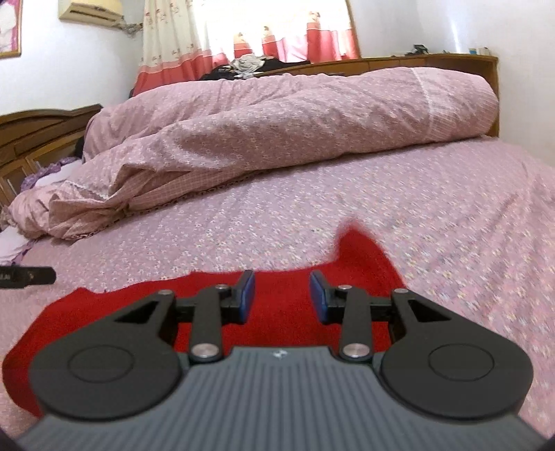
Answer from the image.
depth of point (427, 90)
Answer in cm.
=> About 54.4 centimetres.
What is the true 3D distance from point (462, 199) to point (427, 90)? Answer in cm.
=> Approximately 39.2 centimetres.
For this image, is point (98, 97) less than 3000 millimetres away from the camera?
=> Yes.
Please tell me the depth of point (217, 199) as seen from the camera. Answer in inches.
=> The depth is 20.7 inches.
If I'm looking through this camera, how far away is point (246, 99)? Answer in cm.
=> Point (246, 99) sits about 101.8 centimetres away.
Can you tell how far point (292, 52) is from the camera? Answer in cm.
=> I'd say 210.8 centimetres.
